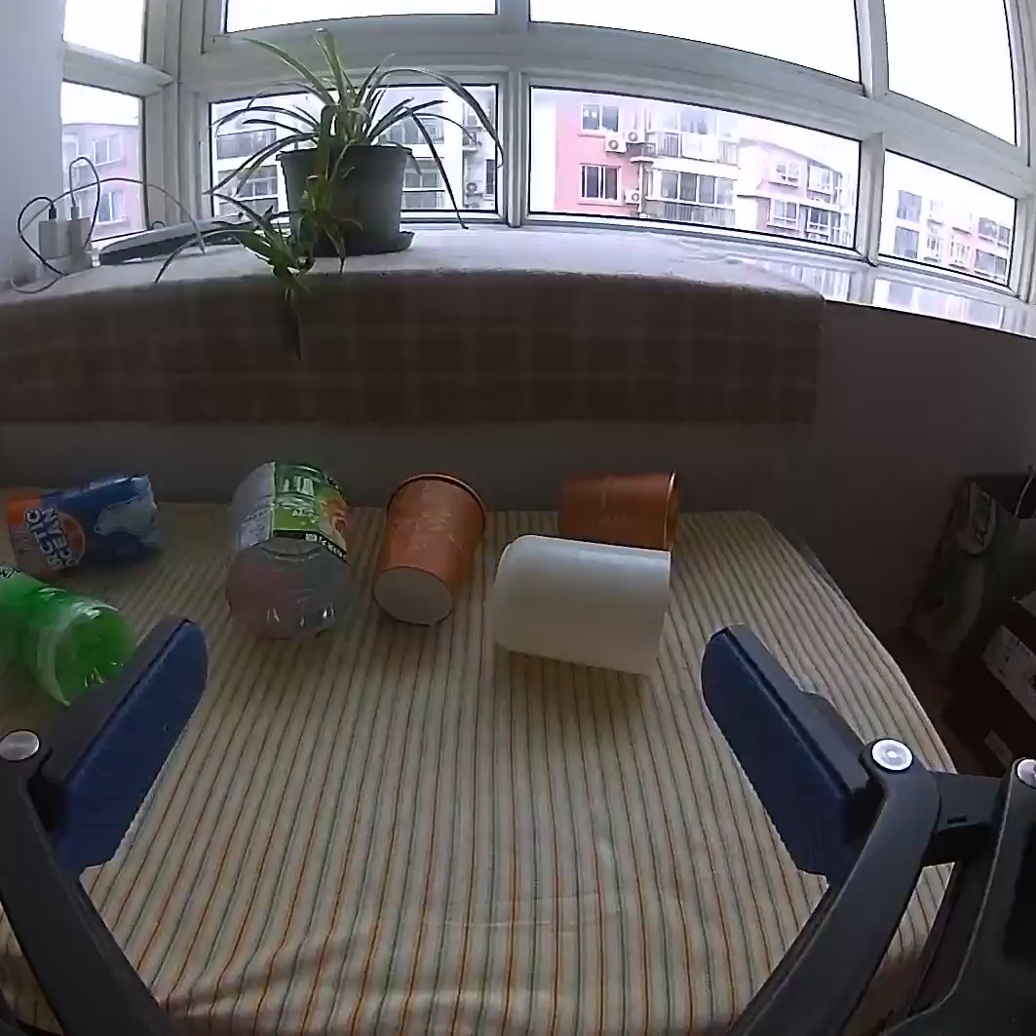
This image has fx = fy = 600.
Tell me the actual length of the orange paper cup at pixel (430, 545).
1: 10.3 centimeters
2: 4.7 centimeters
1: 10.3 centimeters
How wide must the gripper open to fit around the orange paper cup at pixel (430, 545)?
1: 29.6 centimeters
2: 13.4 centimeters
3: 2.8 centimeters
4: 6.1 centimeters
4: 6.1 centimeters
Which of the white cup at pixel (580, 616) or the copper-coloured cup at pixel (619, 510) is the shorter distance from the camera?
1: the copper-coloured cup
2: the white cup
2: the white cup
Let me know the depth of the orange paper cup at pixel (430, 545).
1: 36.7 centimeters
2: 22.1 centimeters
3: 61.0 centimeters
1: 36.7 centimeters
